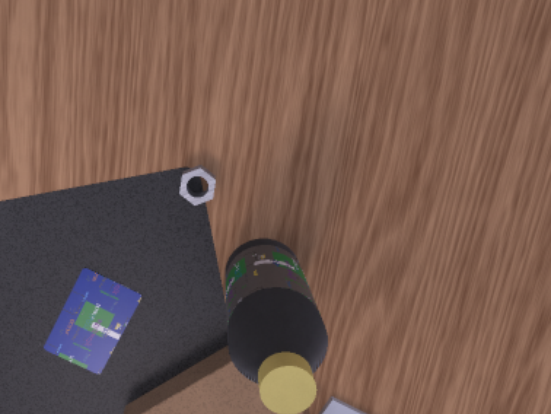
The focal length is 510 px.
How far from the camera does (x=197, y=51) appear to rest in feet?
1.192

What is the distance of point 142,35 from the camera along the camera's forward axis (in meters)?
0.355

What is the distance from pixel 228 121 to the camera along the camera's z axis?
1.248ft

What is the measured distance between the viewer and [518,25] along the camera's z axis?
387mm

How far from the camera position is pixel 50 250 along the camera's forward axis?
0.391 metres

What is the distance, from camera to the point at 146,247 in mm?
400

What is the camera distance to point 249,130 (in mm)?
384

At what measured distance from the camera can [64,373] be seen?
1.390 ft
